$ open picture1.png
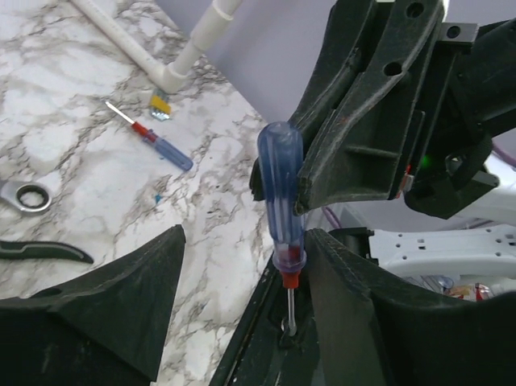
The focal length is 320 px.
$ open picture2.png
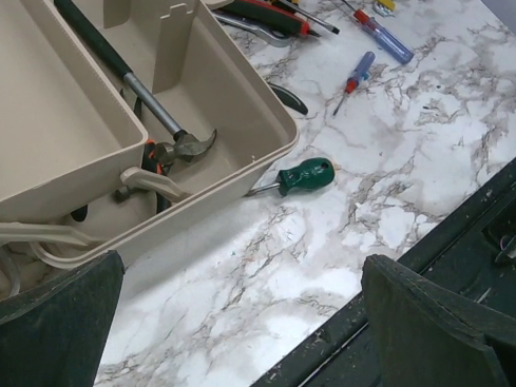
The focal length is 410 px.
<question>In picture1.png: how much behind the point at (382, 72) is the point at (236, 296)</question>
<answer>The point at (236, 296) is farther from the camera than the point at (382, 72) by 30.9 cm.</answer>
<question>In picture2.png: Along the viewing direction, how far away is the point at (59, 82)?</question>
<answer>Seen from the camera, the point at (59, 82) lies at a depth of 27.9 cm.</answer>
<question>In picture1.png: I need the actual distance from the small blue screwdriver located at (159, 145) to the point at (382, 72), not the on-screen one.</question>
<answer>From the small blue screwdriver located at (159, 145) to the point at (382, 72) it is 38.3 cm.</answer>
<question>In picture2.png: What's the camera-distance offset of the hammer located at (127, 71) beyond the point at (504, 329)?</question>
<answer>The hammer located at (127, 71) is more remote from the camera than the point at (504, 329) by 34.4 cm.</answer>
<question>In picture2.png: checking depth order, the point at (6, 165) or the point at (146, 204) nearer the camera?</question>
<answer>Comparing the point at (6, 165) and the point at (146, 204), the smaller distance from the camera belongs to the point at (6, 165).</answer>
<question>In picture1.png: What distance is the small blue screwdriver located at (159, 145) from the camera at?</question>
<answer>The image puts the small blue screwdriver located at (159, 145) at a depth of 46.5 cm.</answer>
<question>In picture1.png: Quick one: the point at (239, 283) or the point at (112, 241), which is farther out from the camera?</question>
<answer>Comparing the point at (239, 283) and the point at (112, 241), the more distant object is the point at (239, 283).</answer>
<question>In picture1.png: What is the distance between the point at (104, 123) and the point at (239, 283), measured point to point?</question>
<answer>The actual distance between the point at (104, 123) and the point at (239, 283) is close to 29.6 cm.</answer>
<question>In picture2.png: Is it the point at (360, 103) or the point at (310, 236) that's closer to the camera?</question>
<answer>The nearer to the camera, of the point at (360, 103) and the point at (310, 236), is the point at (310, 236).</answer>
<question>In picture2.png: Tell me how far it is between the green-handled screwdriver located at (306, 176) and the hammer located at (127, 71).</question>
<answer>The direct distance between the green-handled screwdriver located at (306, 176) and the hammer located at (127, 71) works out to 20.9 cm.</answer>
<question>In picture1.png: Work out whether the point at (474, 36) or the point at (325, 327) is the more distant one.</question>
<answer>Comparing the point at (474, 36) with the point at (325, 327), the object at greater depth is the point at (474, 36).</answer>
